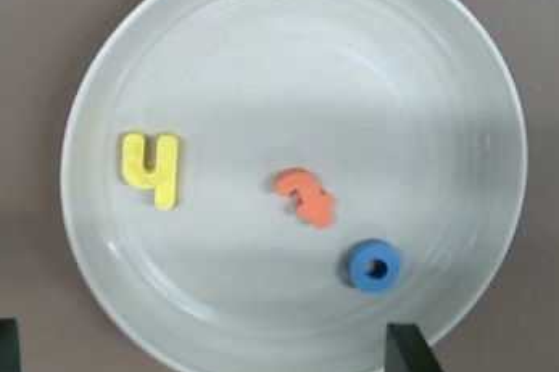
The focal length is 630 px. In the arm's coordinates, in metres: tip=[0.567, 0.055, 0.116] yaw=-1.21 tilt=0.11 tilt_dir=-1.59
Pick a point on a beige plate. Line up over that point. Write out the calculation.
Beige plate: at (372, 68)
Where the gripper would land: (195, 203)
Error right in the image: about 0.080 m
Error up in the image: about 0.060 m
Image right, in the arm's axes = (cos(yaw), sin(yaw)) = (cos(-1.21), sin(-1.21)) = (0.353, -0.936)
Image up, in the arm's axes = (-sin(yaw), cos(yaw)) = (0.936, 0.353)
Move = error right * image right + error up * image up = 0.080 * (0.353, -0.936) + 0.060 * (0.936, 0.353) = (0.084, -0.054) m
New position = tip + move = (0.567, 0.055) + (0.084, -0.054) = (0.651, 0.001) m
Distance to move = sqrt(0.084^2 + (-0.054)^2) = 0.100 m
Lined up already (within 0.02 m)? 0.100 >= 0.02, so no
